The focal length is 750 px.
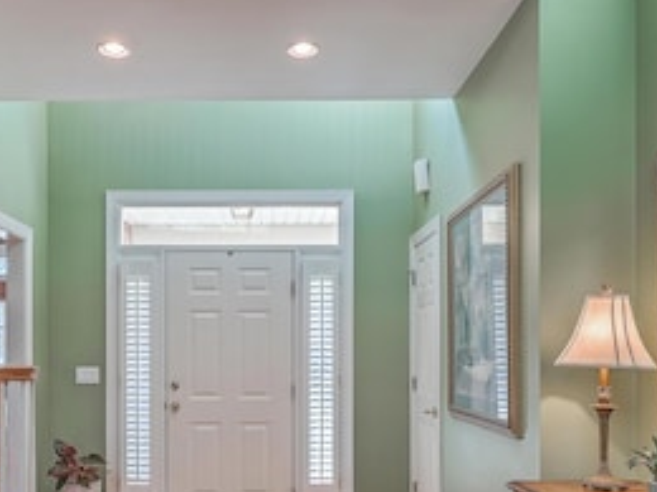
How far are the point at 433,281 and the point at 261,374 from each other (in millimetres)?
1325

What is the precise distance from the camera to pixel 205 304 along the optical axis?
16.3 ft

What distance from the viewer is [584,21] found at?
2.99 m

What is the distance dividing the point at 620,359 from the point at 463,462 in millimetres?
1590

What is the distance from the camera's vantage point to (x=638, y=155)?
2.92 meters

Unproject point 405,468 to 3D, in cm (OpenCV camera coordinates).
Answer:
(51, 151, 492)

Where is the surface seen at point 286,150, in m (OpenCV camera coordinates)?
(-0.30, -0.61, 5.13)

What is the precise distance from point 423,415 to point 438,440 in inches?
15.8

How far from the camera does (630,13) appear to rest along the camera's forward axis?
302 centimetres

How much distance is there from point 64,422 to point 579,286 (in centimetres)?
351

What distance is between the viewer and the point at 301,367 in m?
4.97

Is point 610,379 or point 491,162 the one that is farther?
point 491,162

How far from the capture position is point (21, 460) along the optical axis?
260 cm

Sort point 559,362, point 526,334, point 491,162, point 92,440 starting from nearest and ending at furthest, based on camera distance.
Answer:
point 559,362, point 526,334, point 491,162, point 92,440

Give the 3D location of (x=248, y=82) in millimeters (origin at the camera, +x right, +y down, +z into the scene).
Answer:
(-400, -772, 3761)

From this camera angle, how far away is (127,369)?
487cm

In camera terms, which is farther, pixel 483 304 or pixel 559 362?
pixel 483 304

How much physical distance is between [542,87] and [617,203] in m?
0.51

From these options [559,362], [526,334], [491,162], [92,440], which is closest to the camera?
[559,362]

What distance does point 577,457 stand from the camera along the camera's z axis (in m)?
2.75

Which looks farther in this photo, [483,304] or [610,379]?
[483,304]

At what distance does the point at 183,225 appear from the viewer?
5102 millimetres

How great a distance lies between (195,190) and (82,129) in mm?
862
